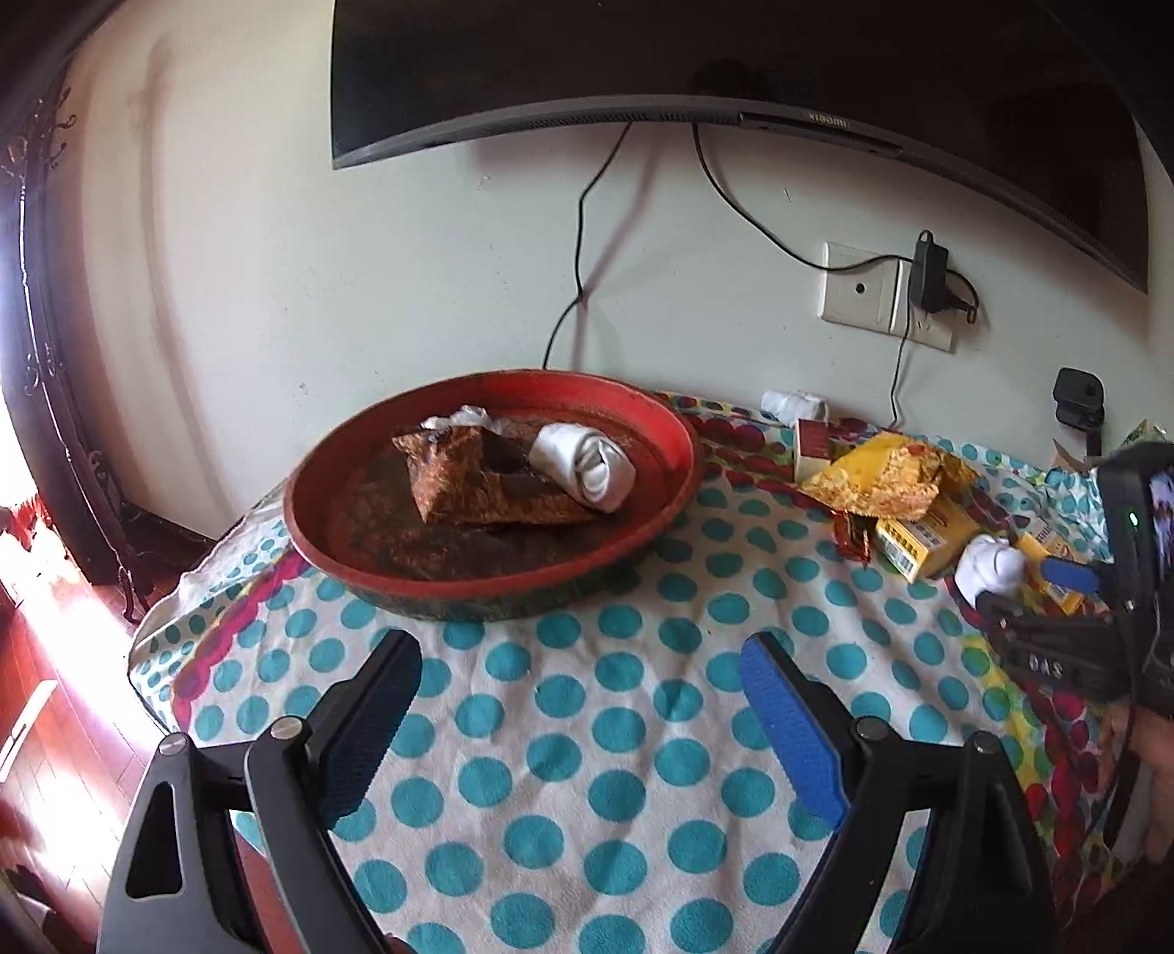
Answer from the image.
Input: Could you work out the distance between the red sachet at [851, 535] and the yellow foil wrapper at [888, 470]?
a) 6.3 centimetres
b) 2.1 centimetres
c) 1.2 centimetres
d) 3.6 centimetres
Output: a
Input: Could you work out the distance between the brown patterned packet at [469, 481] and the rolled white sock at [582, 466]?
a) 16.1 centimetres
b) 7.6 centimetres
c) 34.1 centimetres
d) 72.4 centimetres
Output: b
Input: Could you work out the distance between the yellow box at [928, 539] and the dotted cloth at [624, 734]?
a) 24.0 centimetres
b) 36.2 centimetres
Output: a
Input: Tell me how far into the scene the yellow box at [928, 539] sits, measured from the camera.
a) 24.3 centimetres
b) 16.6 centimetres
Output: a
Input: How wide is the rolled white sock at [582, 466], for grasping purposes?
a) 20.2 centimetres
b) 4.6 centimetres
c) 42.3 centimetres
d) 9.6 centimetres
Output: b
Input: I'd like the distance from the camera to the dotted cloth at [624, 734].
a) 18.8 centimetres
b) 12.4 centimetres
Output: a
